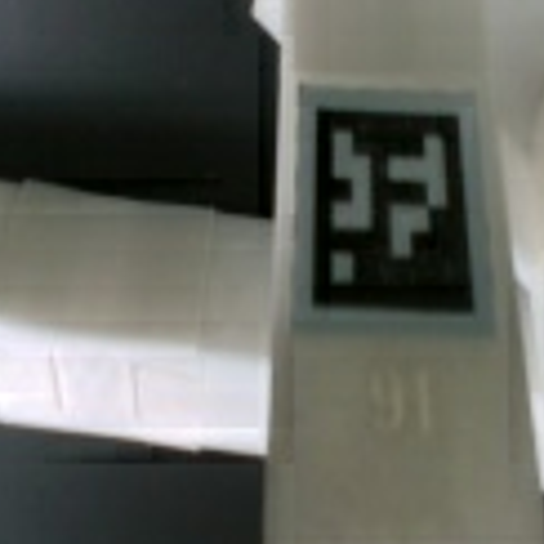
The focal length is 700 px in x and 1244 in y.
Q1. For this image, determine the depth of point column 104, row 28.
A1. About 18.0cm from the camera.

Q2. Can you see whether point column 318, row 15 or point column 510, row 457 is farther from the camera?
A2. Probably point column 318, row 15.

Q3. How far is point column 341, row 2 from where the picture was taken?
A3. It's about 10.9cm away.

Q4. Which has more distance from the camera: point column 64, row 131 or point column 376, row 144?
A4. I'd go with point column 64, row 131.

Q5. How far off is point column 376, row 144 from point column 64, row 131?
A5. I get 11.9cm.

Q6. What distance separates point column 457, row 323 from the camera?
A6. 8.6cm, roughly.

